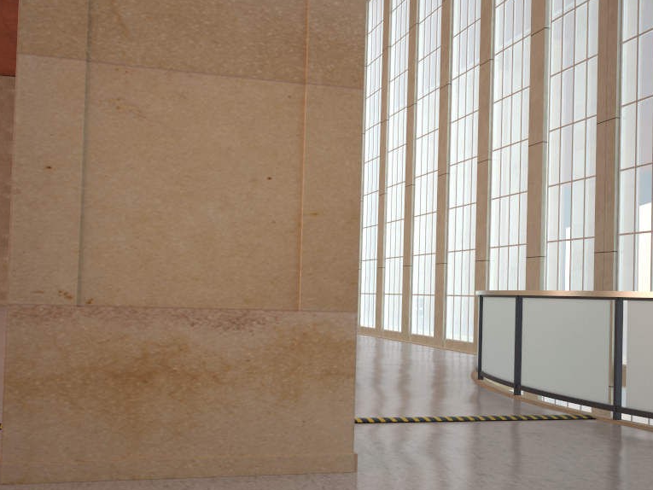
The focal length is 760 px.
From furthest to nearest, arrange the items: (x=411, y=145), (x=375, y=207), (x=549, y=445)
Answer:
(x=375, y=207) > (x=411, y=145) > (x=549, y=445)

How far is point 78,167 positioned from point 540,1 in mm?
20773

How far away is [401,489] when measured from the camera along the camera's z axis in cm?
626

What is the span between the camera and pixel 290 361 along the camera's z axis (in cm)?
673

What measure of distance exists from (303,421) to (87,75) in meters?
3.54

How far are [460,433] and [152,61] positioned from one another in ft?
18.1

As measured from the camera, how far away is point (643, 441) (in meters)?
8.85

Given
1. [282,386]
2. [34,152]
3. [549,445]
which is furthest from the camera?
[549,445]

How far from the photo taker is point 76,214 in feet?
20.6

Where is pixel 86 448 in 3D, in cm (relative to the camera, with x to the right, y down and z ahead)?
(-200, 170, 618)

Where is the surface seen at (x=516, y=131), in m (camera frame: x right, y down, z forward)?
(6.22, -3.69, 25.07)

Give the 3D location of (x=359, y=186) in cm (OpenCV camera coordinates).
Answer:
(31, -54, 701)

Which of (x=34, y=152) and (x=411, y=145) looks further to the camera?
(x=411, y=145)

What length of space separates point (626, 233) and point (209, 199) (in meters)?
15.6

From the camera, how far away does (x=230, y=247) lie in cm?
666

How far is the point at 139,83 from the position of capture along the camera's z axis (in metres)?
6.51

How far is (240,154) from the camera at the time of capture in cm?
673

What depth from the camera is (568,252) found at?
22.0 meters

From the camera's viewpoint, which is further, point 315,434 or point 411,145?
point 411,145

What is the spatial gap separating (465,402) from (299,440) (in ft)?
18.3

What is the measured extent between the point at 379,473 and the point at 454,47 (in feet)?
83.3

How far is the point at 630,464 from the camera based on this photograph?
297 inches

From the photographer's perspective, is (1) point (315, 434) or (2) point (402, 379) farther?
(2) point (402, 379)
